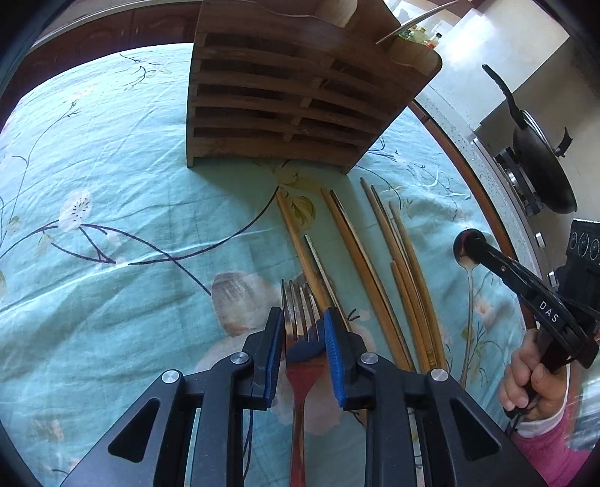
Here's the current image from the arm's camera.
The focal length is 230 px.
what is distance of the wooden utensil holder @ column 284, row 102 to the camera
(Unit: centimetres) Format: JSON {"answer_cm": 11.6}
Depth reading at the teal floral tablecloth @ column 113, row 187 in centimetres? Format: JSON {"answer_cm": 11.1}
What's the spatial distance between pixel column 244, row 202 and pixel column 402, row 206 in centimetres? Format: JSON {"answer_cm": 15.7}
